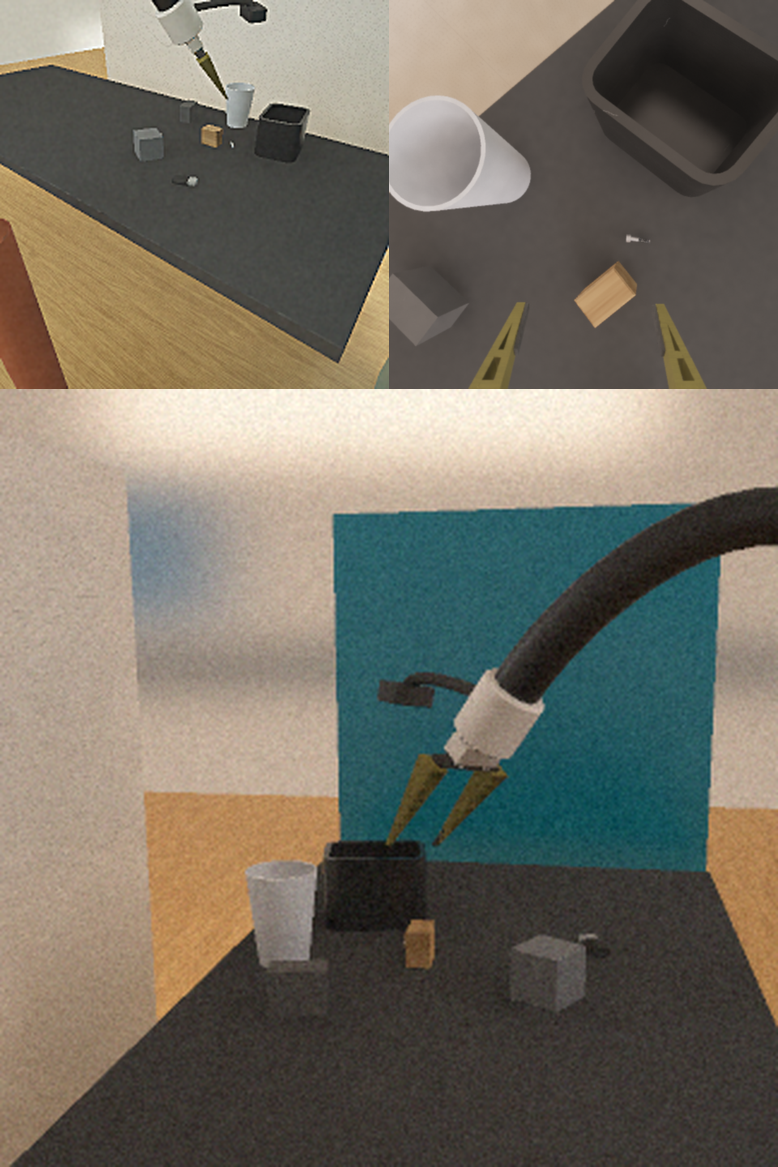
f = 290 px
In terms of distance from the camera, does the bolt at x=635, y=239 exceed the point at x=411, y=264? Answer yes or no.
no
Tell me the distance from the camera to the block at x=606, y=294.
around 0.229m
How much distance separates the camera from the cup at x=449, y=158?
around 0.262m
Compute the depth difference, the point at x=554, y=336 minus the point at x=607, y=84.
around 0.045m
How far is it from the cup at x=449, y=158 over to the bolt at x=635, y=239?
around 0.180m
